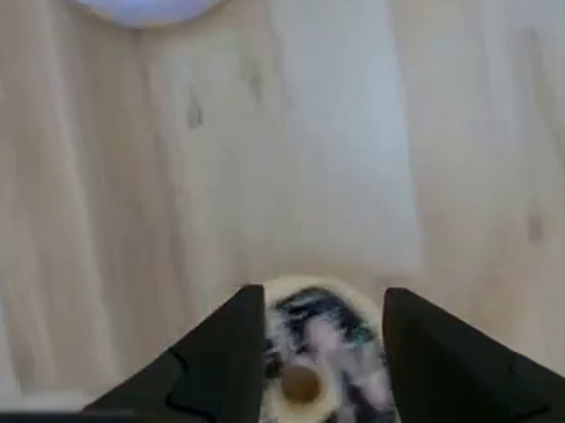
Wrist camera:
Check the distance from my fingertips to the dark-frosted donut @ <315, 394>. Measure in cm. 9.2 cm, roughly.
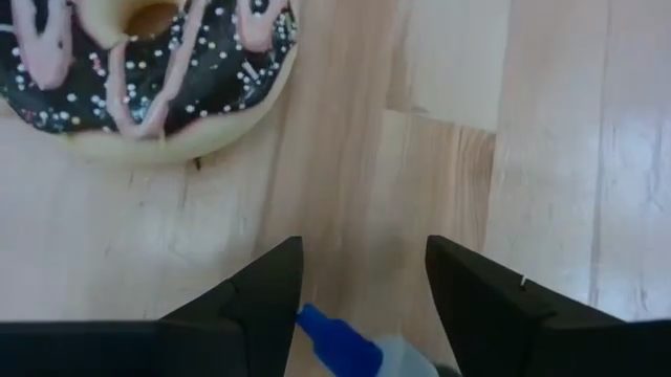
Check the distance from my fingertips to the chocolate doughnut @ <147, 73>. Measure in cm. 7.9 cm, roughly.
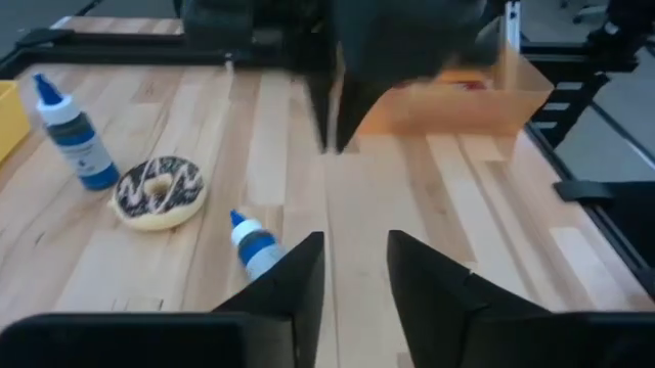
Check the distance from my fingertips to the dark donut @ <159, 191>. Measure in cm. 26.5 cm, roughly.
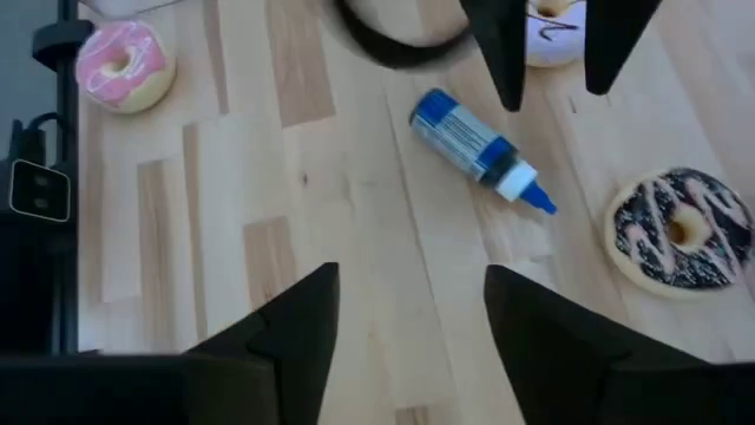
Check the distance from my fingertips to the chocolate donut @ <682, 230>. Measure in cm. 22.8 cm, roughly.
